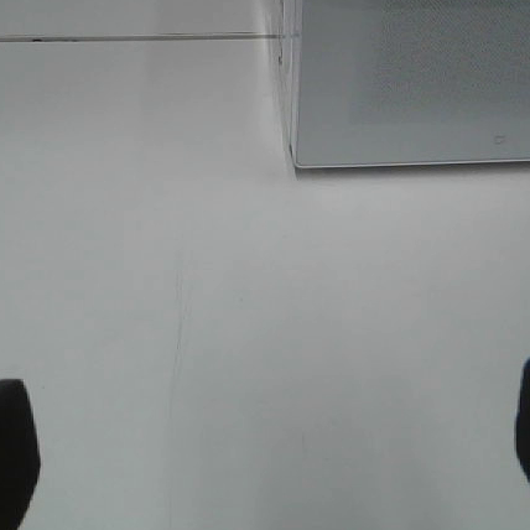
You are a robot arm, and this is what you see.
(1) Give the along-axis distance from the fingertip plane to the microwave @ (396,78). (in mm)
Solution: 376
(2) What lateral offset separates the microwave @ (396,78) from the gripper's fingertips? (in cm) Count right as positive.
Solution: 9.3
